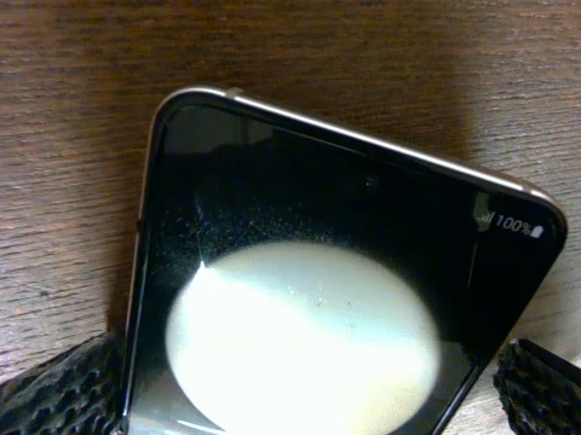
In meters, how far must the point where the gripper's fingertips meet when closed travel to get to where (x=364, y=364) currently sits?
0.012

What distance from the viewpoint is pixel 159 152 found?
7.2 centimetres

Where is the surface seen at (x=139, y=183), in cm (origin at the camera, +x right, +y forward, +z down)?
(-3.1, 8.6, -0.7)

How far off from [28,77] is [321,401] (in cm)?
9.0

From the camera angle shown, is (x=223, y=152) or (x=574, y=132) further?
(x=574, y=132)

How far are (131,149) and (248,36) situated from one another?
0.107ft

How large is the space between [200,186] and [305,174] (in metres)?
0.019

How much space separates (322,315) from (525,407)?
2.03 inches

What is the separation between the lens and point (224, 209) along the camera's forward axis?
7.4 cm

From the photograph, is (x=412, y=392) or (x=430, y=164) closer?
(x=430, y=164)

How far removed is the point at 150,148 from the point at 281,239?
2.9 cm

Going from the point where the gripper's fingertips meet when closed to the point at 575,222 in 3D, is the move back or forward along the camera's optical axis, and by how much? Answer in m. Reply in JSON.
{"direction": "forward", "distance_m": 0.025}

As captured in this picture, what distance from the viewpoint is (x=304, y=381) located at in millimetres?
90

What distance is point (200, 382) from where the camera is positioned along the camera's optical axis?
92 mm

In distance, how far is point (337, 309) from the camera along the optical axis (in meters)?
0.082

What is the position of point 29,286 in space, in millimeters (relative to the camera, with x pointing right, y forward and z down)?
(-57, 91, 15)

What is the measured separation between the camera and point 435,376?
0.088 m

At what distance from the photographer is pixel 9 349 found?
0.315 ft

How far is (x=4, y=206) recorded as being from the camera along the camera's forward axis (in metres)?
0.083

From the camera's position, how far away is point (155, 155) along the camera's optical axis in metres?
0.072

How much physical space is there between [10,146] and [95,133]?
0.59 inches

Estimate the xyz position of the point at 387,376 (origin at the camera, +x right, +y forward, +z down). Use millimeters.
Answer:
(22, 89, 37)

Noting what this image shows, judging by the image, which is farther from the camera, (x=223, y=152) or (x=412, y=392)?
(x=412, y=392)

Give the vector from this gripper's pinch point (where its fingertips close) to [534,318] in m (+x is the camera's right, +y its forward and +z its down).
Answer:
(0.081, 0.040, 0.003)

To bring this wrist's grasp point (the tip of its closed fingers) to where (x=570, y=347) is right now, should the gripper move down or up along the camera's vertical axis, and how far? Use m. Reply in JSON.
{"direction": "down", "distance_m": 0.019}
